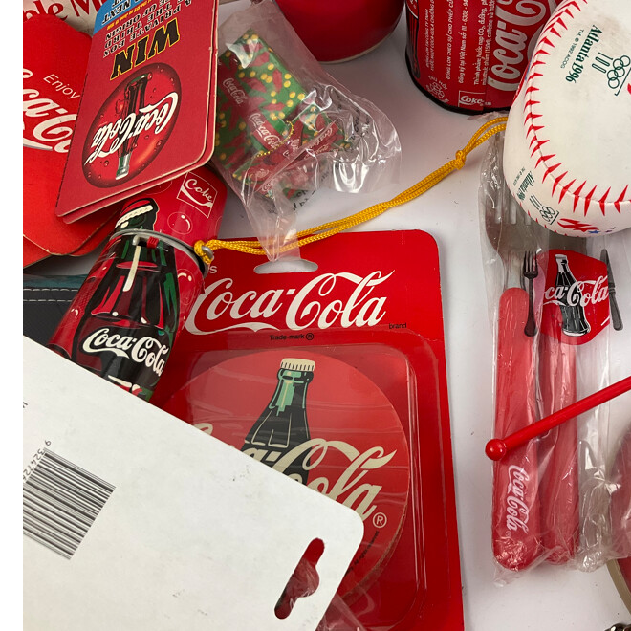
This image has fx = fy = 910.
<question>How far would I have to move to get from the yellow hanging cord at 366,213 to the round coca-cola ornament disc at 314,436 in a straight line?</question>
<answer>Around 106 mm.</answer>
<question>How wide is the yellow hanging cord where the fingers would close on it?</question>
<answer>Around 4 mm.</answer>
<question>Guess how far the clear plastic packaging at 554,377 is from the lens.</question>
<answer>Around 364 mm.</answer>
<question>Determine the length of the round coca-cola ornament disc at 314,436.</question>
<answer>Around 92 mm.</answer>
